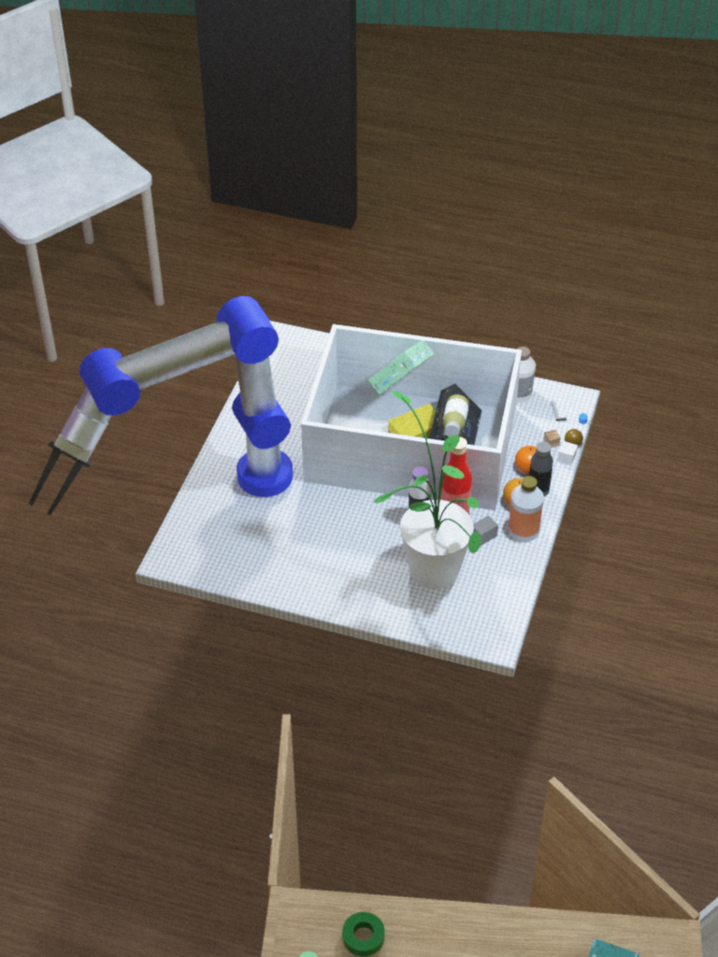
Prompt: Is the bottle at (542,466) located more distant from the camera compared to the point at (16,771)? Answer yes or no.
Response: No.

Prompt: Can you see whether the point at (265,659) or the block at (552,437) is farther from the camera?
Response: Of the point at (265,659) and the block at (552,437), the more remote from the camera is the point at (265,659).

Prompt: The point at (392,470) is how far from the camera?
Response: The estimated depth of the point at (392,470) from the camera is 3.29 m.

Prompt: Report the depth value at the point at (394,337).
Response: The point at (394,337) lies at roughly 3.43 m from the camera.

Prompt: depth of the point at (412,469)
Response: The camera is separated from the point at (412,469) by 3.28 m.

